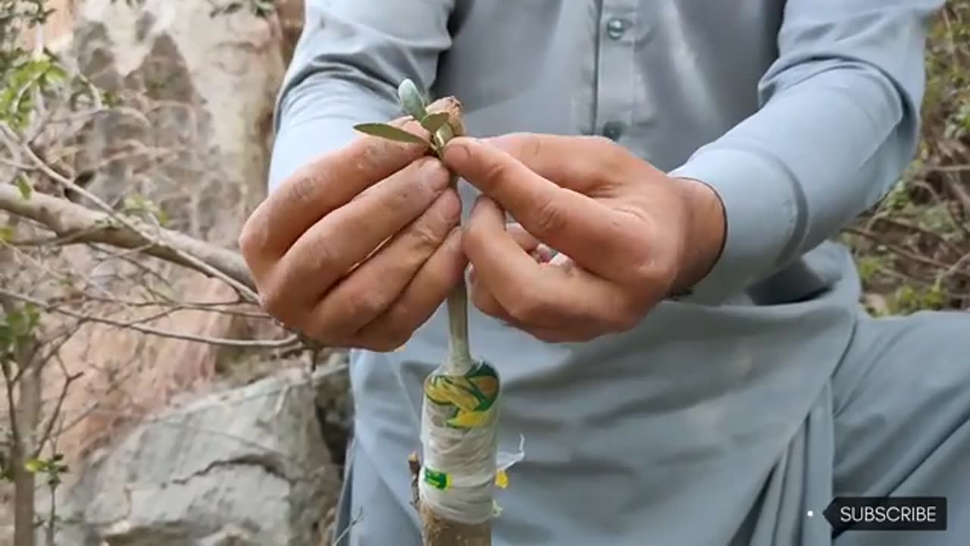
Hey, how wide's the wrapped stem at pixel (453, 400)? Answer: 3.4 centimetres
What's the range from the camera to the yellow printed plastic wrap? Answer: 86.3 centimetres
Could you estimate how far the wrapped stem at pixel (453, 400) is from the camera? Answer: 86.0 centimetres
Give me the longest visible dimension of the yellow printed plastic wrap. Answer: 6.7 centimetres
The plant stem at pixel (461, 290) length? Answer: 12.3 centimetres
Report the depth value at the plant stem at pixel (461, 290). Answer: 86.1 centimetres
